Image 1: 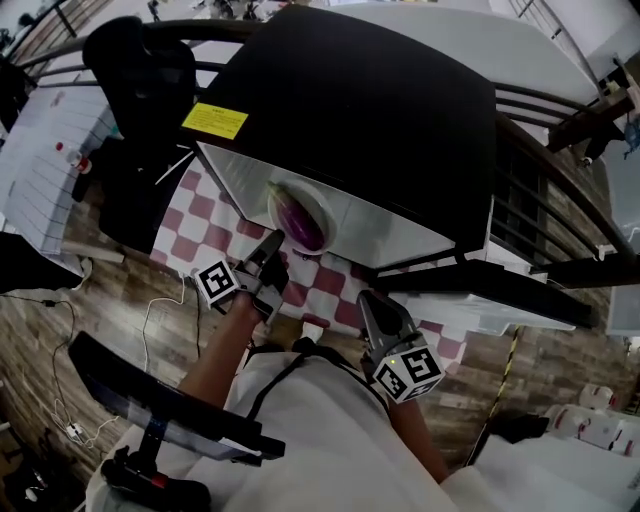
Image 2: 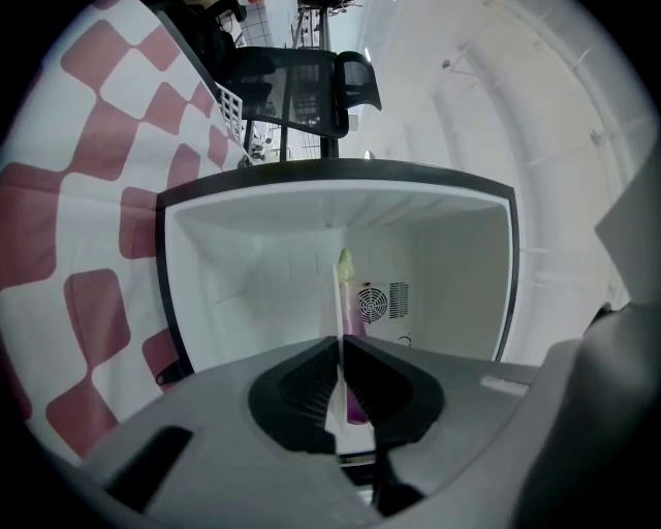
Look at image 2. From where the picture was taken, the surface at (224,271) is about 22.8 centimetres away.
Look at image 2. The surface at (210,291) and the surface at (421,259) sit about 40.8 centimetres from each other.
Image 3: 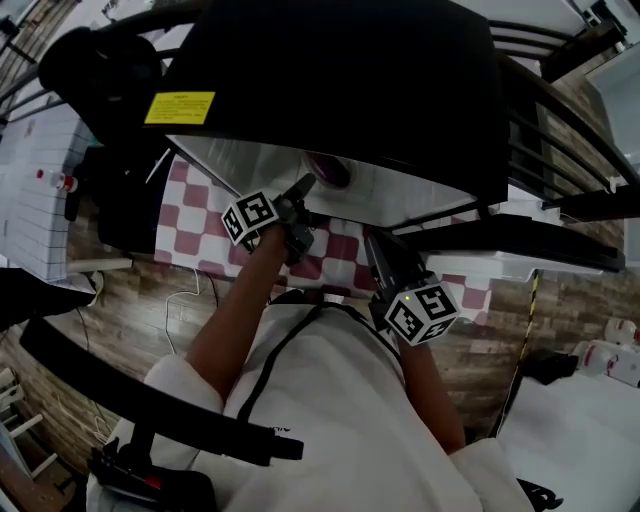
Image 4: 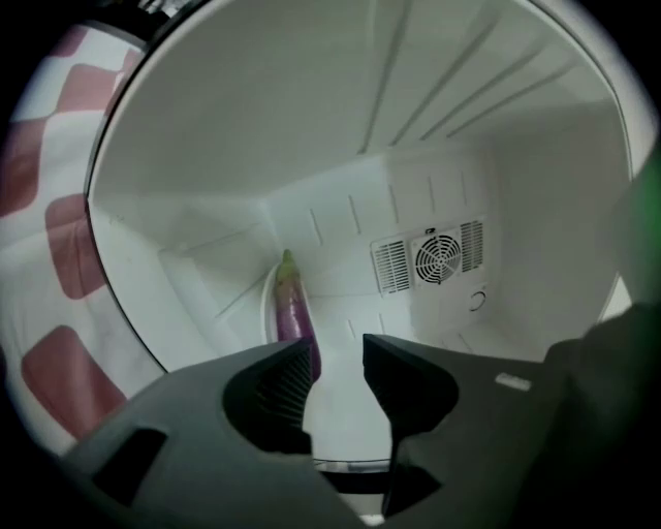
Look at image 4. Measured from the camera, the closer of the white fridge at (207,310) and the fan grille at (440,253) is the white fridge.
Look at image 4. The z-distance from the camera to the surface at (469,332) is 24.5 centimetres.
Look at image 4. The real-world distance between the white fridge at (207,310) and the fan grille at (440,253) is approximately 31.6 centimetres.
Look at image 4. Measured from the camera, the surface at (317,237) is 24.2 centimetres away.
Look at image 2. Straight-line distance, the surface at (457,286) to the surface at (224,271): 39.7 centimetres.
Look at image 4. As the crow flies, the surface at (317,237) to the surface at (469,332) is 35.7 centimetres.
